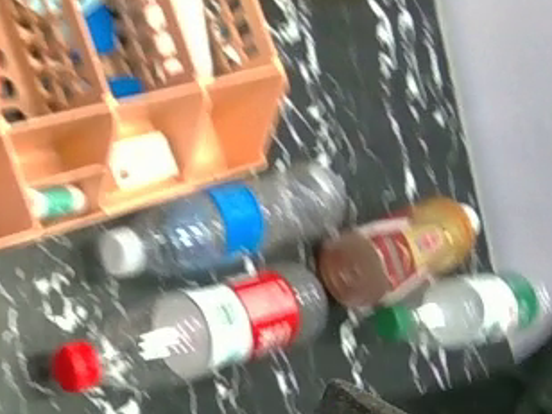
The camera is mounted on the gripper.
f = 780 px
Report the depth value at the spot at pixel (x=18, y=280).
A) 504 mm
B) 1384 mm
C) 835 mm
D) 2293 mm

A

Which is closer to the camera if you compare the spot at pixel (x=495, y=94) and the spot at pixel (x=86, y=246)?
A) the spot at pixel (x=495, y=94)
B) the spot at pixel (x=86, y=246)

B

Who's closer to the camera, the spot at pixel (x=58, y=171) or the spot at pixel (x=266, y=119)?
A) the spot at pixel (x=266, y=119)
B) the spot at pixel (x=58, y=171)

B

